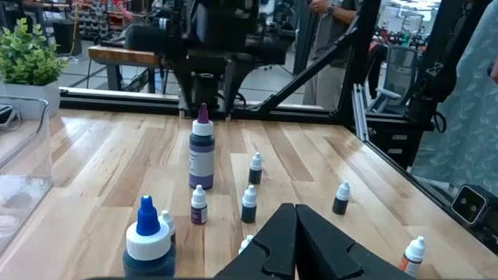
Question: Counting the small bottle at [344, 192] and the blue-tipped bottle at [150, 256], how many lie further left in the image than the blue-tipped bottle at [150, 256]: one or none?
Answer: none

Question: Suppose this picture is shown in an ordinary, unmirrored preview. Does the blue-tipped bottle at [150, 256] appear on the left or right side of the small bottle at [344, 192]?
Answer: left

